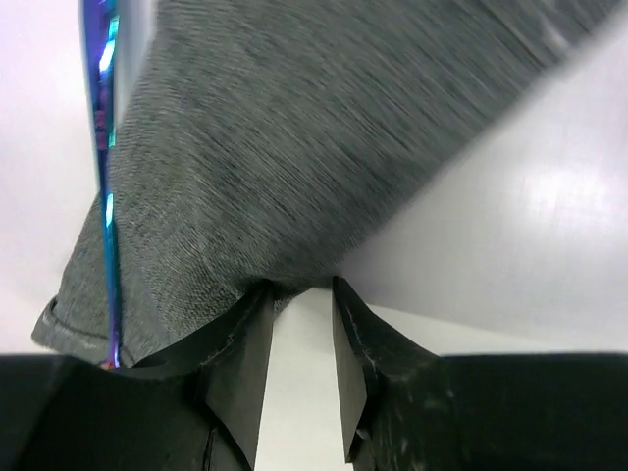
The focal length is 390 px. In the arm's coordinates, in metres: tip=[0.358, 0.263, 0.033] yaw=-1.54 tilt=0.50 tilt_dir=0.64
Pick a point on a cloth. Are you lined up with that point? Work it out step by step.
Cloth: pixel (287, 123)
Spot straight below the gripper: (302, 288)
Gap right in the picture: about 0.000 m
Gap up in the picture: about 0.063 m
Picture right, in the arm's axes = (cos(yaw), sin(yaw)) = (cos(-1.54), sin(-1.54)) = (0.031, -1.000)
Picture up, in the arm's axes = (-sin(yaw), cos(yaw)) = (1.000, 0.031)
Move = gap right * picture right + gap up * picture up = 0.000 * (0.031, -1.000) + 0.063 * (1.000, 0.031) = (0.063, 0.002) m
Goal = tip + move = (0.358, 0.263) + (0.063, 0.002) = (0.421, 0.265) m
Length of the move = sqrt(0.063^2 + 0.002^2) = 0.063 m
Lined up (within 0.02 m)? 0.063 >= 0.02, so no
